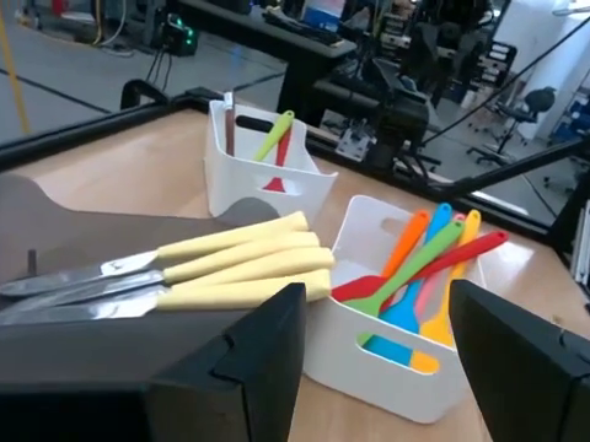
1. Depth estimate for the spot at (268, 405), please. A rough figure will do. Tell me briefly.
Maybe 72 mm.
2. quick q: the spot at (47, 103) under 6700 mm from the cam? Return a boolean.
True
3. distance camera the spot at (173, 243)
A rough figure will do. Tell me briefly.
331 mm, roughly.
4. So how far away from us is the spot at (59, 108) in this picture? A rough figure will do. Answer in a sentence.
The depth is 2748 mm.
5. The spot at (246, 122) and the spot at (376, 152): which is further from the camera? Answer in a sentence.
The spot at (376, 152), it's more distant.
